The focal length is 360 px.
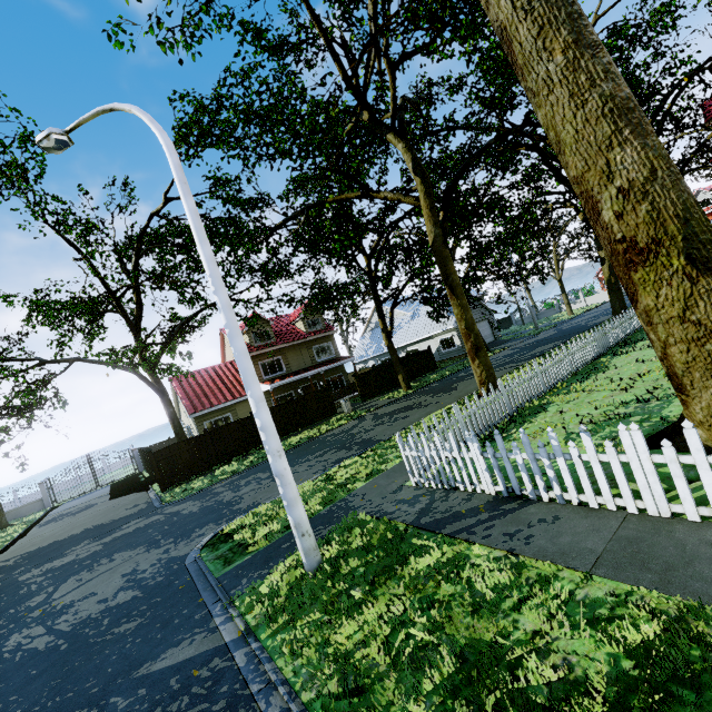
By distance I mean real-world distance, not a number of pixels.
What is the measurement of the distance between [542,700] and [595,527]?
2261 mm

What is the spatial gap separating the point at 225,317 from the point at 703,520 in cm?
659

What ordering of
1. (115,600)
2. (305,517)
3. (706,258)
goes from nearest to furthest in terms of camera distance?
1. (706,258)
2. (305,517)
3. (115,600)

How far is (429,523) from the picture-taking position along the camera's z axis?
18.9 feet

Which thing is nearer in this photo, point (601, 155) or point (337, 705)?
point (337, 705)

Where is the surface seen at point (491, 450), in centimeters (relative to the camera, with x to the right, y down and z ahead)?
(218, 152, 575)

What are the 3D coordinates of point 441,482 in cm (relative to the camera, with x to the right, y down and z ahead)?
(165, 245, 692)

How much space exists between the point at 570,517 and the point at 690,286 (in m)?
3.27

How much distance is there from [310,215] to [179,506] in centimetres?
1473

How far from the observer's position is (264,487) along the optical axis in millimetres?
12281

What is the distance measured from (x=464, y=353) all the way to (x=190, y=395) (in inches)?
943

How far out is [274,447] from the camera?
564cm

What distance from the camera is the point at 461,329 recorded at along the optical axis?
1408cm

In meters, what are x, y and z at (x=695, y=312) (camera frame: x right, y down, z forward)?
(4.20, -0.54, 4.40)

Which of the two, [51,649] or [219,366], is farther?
[219,366]

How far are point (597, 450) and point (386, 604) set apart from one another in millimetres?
4445

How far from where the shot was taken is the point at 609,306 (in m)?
35.5

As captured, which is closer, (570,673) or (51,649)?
(570,673)

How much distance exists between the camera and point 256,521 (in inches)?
361

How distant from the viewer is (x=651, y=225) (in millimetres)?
4484

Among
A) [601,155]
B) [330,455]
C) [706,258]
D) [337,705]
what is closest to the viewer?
[337,705]

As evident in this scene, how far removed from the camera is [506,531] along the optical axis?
4840 mm

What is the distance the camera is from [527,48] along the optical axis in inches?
193
